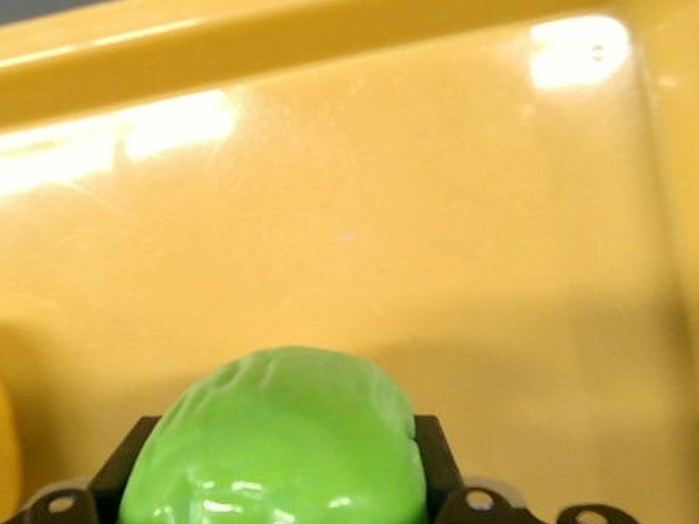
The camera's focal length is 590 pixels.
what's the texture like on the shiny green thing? it's glossy, with some wrinkly ridges near the top.
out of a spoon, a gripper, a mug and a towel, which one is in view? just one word gripper
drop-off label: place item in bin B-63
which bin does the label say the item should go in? the label says it goes in bin B-63.
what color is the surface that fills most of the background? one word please yellow
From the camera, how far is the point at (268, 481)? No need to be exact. 117 millimetres from the camera.
